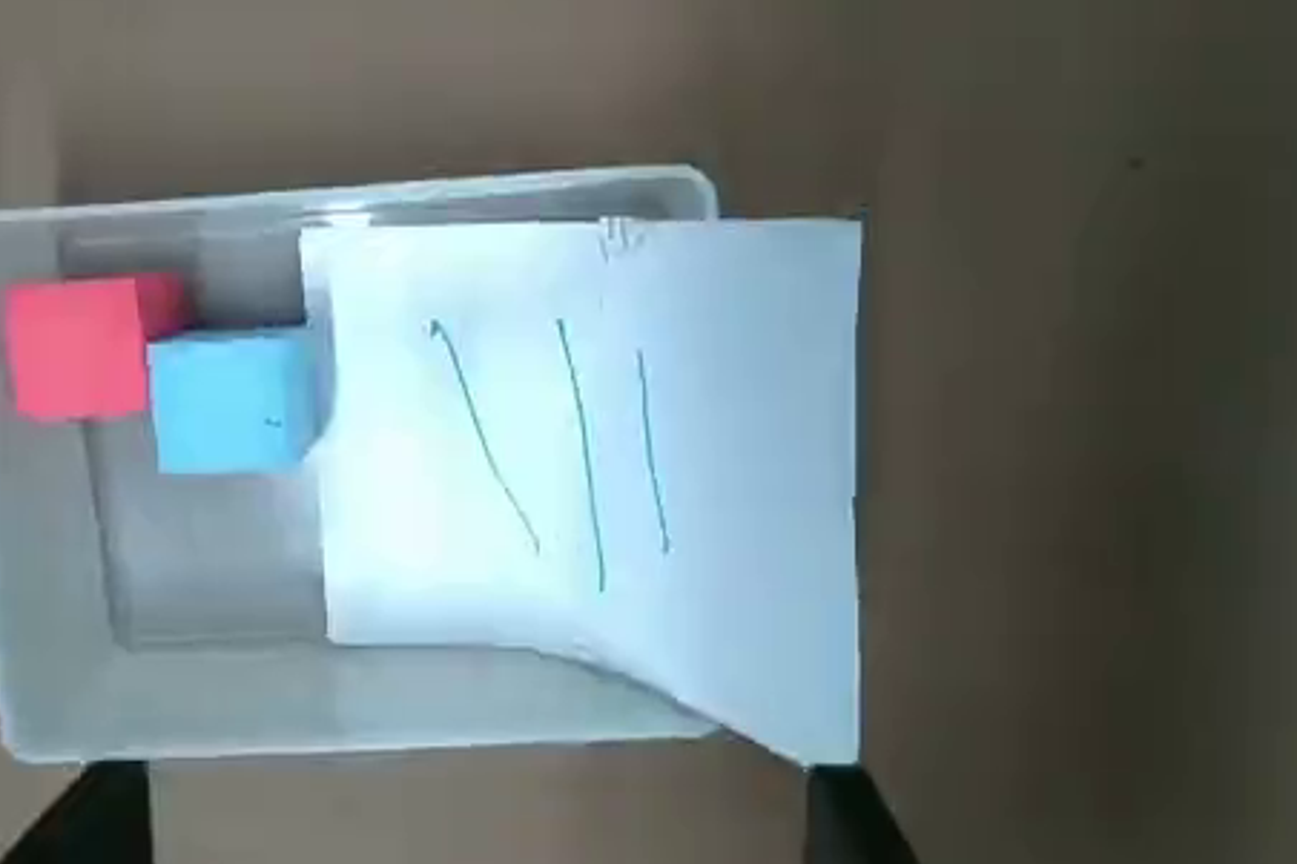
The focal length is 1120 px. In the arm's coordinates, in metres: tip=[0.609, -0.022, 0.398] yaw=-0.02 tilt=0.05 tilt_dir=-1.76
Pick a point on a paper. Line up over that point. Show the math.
Paper: at (586, 449)
Spot straight below the gripper: (547, 384)
Gap right in the image ≈ 0.020 m
Gap up in the image ≈ -0.033 m
Image right, in the arm's axes = (cos(yaw), sin(yaw)) = (cos(-0.02), sin(-0.02)) = (1.000, -0.020)
Image up, in the arm's axes = (-sin(yaw), cos(yaw)) = (0.020, 1.000)
Move = gap right × image right + gap up × image up = 0.020 × (1.000, -0.020) + (-0.033) × (0.020, 1.000) = (0.019, -0.033) m
New position = tip + move = (0.609, -0.022) + (0.019, -0.033) = (0.628, -0.055) m
Length of the move = √(0.019² + (-0.033)²) = 0.038 m
Lined up already (within 0.02 m)? 0.038 ≥ 0.02, so no
